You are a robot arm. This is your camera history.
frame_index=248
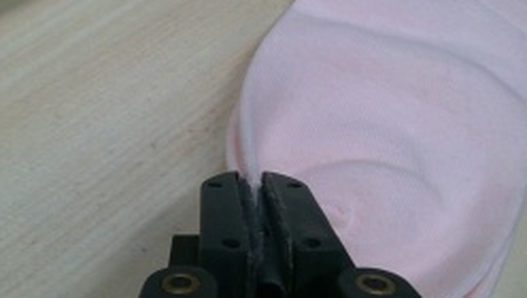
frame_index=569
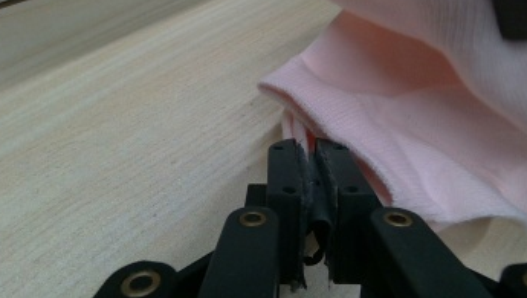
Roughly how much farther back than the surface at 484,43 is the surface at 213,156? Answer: 38 millimetres, approximately.
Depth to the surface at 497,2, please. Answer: It's 73 millimetres away.
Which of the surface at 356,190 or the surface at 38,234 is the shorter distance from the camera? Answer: Should be the surface at 356,190.
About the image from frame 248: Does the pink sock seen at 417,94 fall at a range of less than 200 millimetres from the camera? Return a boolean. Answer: true
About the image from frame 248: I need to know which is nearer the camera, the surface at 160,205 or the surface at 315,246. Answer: The closer one is the surface at 315,246.
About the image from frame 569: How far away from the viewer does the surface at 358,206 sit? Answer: About 65 millimetres.
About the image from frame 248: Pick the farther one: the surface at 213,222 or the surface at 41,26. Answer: The surface at 41,26, I'd say.
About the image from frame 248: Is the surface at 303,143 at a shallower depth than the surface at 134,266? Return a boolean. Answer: false
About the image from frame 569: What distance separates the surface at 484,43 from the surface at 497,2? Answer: About 10 millimetres.
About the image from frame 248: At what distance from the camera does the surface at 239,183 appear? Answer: That's 96 millimetres.
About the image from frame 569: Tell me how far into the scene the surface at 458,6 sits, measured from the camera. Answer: I'd estimate 78 millimetres.
